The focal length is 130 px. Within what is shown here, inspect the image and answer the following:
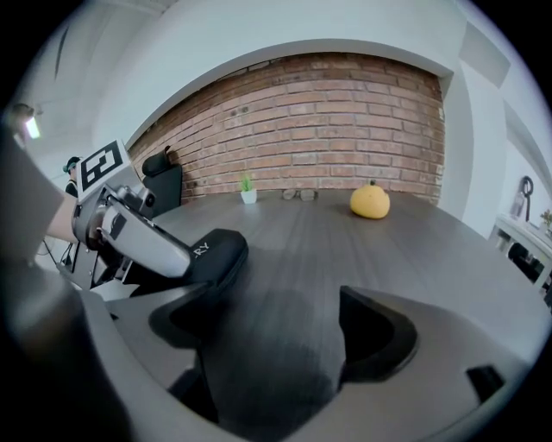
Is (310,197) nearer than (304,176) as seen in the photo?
Yes

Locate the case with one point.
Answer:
(216, 251)

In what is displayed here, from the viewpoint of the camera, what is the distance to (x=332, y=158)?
0.542 metres

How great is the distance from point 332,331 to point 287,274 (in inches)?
3.35

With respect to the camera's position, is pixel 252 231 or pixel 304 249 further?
pixel 252 231

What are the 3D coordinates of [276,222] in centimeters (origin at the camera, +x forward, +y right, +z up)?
(30.8, -0.5, -0.3)

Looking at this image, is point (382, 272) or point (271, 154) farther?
point (271, 154)

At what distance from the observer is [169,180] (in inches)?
27.24

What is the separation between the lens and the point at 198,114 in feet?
1.926

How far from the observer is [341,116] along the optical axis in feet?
1.475

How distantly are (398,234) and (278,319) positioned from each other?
0.269m

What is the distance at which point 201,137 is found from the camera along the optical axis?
64.9 cm

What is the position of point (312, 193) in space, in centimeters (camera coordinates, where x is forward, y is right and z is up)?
(44.9, 12.2, 9.8)

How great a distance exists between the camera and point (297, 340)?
8.6 cm

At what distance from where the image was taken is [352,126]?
457mm

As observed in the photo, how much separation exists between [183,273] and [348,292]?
5.07 inches

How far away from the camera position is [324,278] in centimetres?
14.6

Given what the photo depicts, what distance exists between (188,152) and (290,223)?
0.894 meters
